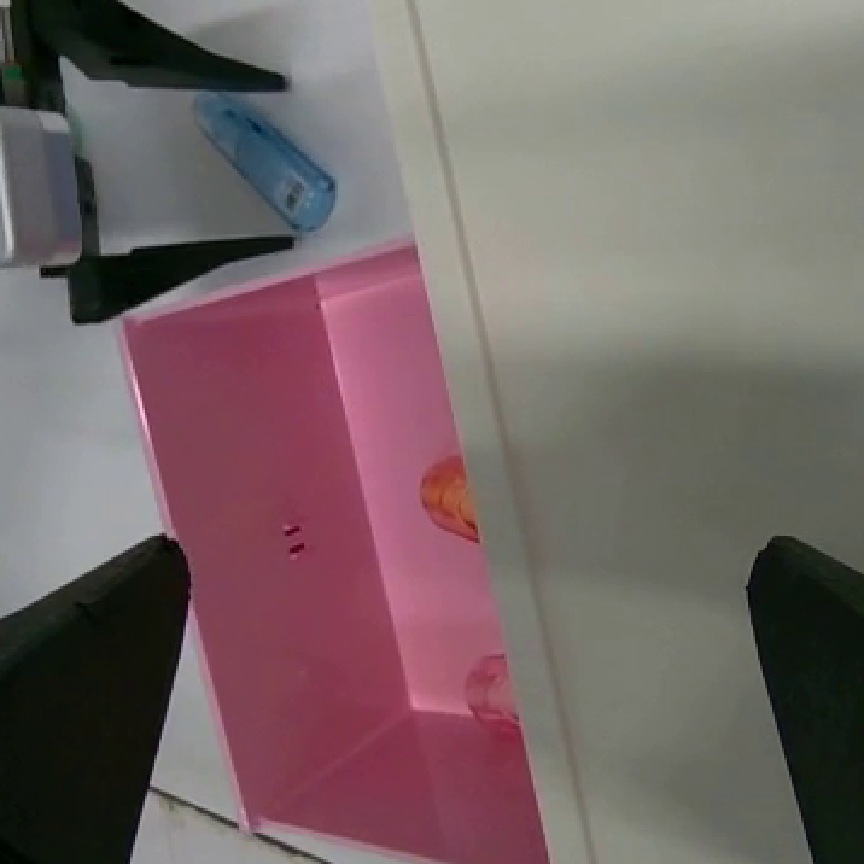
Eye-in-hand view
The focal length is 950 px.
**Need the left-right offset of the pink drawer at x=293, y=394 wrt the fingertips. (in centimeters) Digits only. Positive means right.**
-5.5

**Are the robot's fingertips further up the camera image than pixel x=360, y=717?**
yes

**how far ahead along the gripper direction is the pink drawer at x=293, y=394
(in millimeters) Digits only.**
118

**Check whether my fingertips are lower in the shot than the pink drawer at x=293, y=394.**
yes

